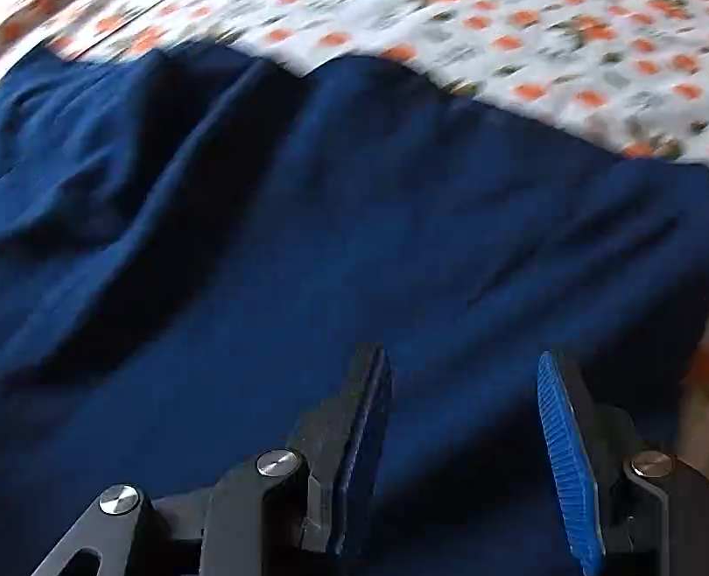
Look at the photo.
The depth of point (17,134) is 32.9 centimeters.
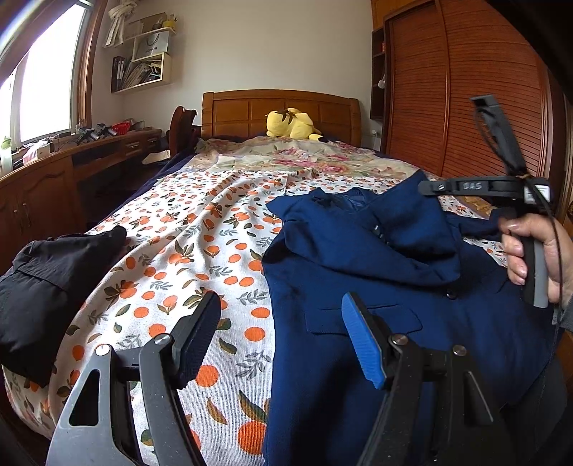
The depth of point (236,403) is 12.7 centimeters.
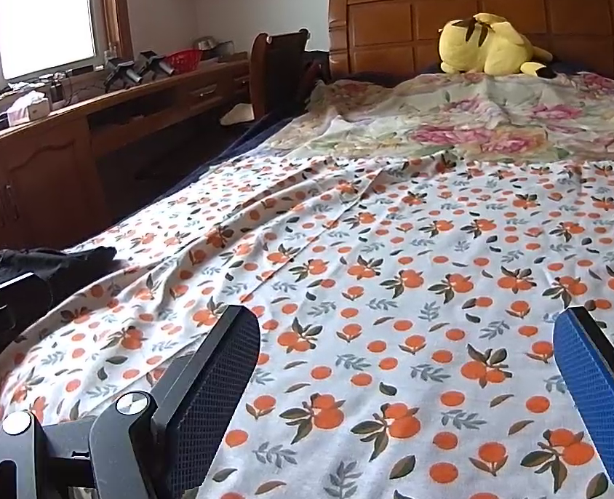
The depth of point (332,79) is 197.8 centimeters.
